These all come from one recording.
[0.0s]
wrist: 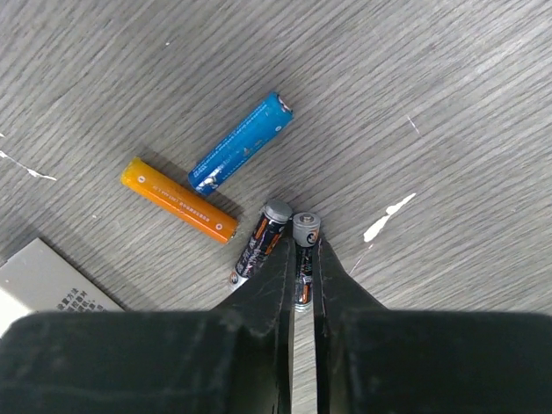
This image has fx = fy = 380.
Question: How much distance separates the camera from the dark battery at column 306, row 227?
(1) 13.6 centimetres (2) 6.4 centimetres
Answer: 1

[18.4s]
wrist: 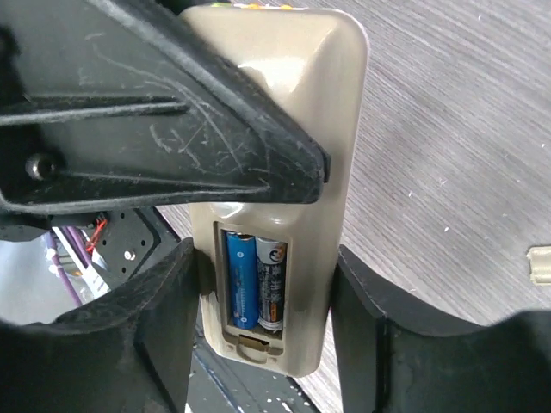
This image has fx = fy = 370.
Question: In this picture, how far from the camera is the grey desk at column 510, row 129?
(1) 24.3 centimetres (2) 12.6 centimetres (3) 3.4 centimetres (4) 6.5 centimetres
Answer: 1

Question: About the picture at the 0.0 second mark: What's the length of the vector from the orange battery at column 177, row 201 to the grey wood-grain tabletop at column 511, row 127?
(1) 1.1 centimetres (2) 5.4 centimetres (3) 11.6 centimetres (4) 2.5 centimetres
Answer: 3

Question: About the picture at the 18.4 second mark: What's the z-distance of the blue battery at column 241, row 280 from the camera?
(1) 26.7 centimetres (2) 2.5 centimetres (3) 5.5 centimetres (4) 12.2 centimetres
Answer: 4

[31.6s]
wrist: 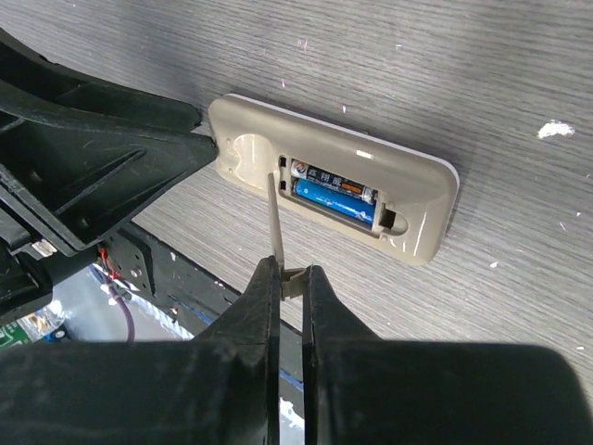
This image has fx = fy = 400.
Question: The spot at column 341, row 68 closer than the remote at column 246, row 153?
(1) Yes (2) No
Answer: 1

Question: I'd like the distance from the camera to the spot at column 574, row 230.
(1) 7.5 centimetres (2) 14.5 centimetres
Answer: 2

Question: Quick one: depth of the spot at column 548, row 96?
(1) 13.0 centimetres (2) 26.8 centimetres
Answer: 1

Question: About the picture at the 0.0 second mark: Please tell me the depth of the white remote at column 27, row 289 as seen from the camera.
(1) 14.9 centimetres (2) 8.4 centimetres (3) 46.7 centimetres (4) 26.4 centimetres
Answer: 1

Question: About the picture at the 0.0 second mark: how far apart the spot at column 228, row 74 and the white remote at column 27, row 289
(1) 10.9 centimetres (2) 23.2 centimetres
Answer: 1

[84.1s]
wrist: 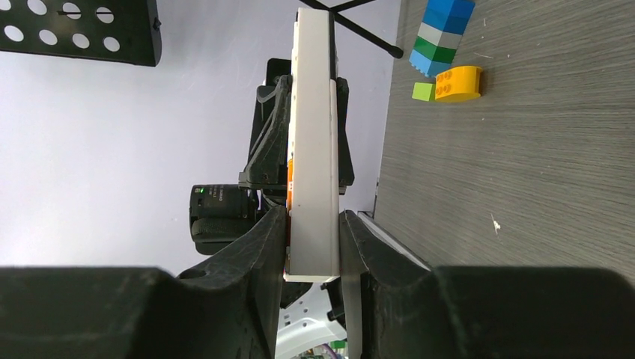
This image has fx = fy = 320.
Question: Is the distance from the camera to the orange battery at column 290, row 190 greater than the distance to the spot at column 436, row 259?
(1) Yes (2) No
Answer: 2

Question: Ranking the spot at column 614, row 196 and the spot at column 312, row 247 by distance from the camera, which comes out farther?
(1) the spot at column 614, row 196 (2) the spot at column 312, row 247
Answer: 1

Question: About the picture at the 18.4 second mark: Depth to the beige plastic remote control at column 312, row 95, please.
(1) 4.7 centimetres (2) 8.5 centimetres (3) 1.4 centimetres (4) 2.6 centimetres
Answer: 2

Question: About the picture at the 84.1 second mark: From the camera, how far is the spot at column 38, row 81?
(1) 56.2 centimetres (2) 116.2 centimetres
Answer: 1

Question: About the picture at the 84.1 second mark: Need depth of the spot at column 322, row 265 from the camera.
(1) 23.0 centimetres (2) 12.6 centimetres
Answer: 2

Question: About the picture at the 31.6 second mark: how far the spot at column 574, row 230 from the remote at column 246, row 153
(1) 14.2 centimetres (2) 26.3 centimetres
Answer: 1

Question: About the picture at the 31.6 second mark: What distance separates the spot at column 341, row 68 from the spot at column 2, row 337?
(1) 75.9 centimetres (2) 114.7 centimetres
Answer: 1

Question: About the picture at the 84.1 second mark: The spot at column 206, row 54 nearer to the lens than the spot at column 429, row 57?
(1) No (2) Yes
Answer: 1

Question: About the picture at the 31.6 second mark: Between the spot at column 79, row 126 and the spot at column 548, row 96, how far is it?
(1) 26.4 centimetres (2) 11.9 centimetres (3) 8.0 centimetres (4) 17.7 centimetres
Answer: 4

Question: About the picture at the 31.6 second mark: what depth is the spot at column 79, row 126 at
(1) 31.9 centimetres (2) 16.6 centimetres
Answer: 2

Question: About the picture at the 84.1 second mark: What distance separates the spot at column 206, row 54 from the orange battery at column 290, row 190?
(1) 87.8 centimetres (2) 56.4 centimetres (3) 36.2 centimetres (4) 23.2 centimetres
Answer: 2

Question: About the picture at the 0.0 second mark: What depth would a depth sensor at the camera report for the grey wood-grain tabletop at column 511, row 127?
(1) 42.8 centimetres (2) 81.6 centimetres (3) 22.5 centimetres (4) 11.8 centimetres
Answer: 4

